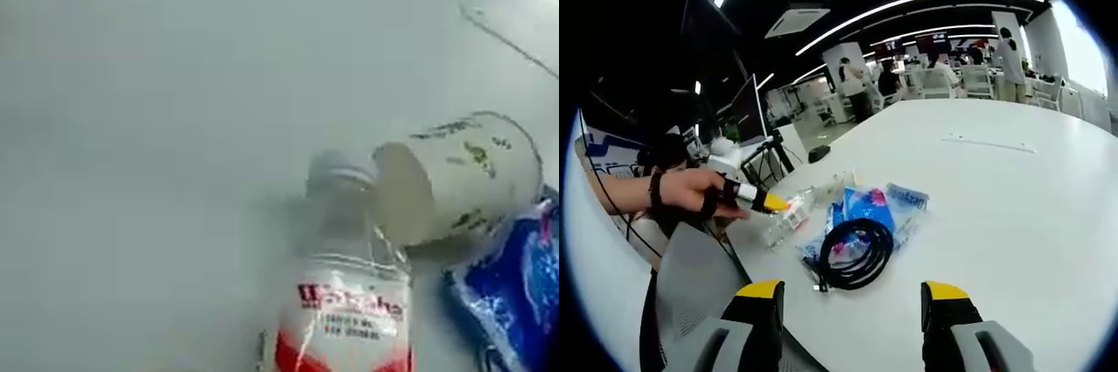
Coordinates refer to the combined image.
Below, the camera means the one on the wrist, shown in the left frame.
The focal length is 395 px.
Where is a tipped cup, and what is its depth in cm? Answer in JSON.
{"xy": [459, 178], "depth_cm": 17.7}
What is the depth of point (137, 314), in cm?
14.1
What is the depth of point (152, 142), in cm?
18.0
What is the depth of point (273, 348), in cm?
12.0
